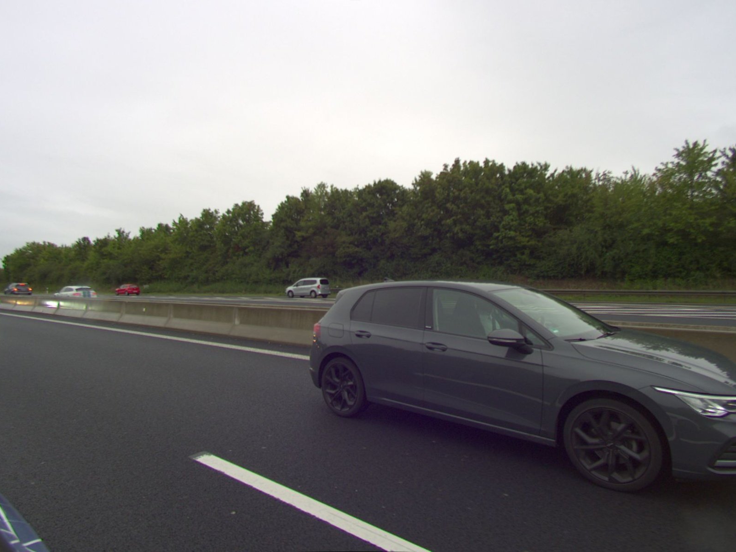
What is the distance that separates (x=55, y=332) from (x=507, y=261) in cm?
3662

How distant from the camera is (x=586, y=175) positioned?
136ft

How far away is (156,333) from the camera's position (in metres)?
13.7

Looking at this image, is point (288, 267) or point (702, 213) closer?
point (702, 213)

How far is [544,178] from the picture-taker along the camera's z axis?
136 ft

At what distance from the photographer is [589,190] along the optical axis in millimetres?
42071

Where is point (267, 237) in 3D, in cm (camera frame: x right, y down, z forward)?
(-1319, -493, 6018)

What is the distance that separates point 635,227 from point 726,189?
6981 millimetres

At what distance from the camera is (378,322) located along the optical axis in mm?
5490

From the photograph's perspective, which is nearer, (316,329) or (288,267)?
(316,329)

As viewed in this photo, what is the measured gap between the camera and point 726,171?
35.2 meters

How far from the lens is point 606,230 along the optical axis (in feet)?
127

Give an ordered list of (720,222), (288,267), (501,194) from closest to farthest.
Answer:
(720,222) → (501,194) → (288,267)

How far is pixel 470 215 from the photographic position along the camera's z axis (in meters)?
44.1

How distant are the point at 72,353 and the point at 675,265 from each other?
3750cm

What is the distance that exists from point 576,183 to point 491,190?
25.1ft

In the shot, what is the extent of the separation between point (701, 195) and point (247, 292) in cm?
4584

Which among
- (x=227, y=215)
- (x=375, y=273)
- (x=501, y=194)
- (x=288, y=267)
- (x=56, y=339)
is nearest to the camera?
(x=56, y=339)

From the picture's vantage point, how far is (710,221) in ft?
107

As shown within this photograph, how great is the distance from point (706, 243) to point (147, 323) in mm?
37218

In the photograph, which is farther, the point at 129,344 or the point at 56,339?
the point at 56,339

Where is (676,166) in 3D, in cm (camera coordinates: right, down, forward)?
(2401, -830, 3618)

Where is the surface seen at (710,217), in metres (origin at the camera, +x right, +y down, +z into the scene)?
(24.49, -4.03, 33.29)
